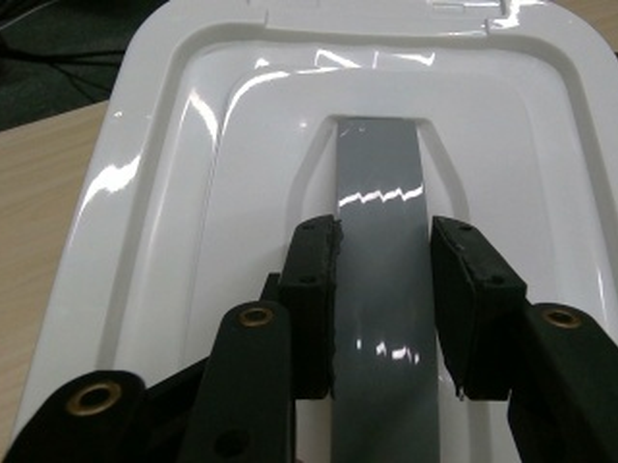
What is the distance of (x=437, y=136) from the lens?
181 mm

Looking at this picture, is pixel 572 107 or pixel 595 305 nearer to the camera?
pixel 595 305

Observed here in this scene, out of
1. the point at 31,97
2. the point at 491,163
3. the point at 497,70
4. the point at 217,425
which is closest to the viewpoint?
the point at 217,425

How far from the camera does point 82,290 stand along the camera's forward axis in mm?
141

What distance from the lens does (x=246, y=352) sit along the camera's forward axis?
0.07 meters

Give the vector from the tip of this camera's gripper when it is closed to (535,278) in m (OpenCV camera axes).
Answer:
(0.068, 0.011, 0.043)

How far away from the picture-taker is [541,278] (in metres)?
0.15

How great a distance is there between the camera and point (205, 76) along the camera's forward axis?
0.665 feet

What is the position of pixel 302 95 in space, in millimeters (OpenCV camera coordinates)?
(-3, -63, 196)

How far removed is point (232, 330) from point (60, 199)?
350 mm

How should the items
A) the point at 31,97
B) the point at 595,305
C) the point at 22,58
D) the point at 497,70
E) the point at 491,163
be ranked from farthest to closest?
the point at 22,58 > the point at 31,97 > the point at 497,70 > the point at 491,163 > the point at 595,305

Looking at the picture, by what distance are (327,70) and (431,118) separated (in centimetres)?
5.5

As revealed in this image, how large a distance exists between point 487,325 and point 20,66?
1.80 metres

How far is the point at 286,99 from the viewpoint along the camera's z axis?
0.20 metres

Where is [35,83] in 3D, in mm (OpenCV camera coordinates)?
(-871, -474, 1422)

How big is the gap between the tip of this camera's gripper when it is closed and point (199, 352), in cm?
7.5

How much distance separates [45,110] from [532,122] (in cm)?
151.3

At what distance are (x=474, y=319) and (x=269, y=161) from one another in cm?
12.7

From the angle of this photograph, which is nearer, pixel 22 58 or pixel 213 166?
pixel 213 166

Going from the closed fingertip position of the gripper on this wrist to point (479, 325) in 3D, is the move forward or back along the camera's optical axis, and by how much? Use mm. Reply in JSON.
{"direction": "back", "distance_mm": 37}

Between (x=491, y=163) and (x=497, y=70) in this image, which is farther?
(x=497, y=70)

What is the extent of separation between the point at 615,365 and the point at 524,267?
0.11 m

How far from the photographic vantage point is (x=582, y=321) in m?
0.07

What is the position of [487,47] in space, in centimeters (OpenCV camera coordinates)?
(8.9, -9.2, 20.1)

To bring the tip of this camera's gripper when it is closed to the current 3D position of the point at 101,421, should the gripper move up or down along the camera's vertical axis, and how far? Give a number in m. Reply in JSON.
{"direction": "down", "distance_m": 0.017}

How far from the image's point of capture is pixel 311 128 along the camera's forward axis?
18.8 centimetres

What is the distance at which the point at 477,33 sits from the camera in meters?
0.20
